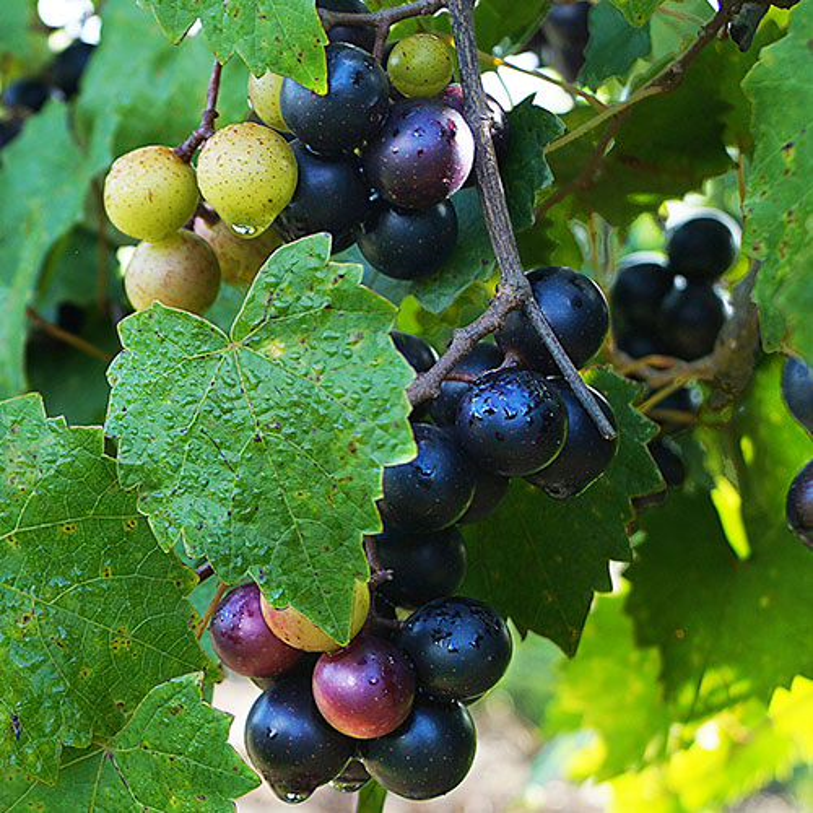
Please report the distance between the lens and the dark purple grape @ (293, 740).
Roughly 34.8 centimeters.
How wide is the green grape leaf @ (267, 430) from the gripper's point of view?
Roughly 6.9 centimeters.
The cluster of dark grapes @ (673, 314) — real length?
Roughly 9.2 centimeters.
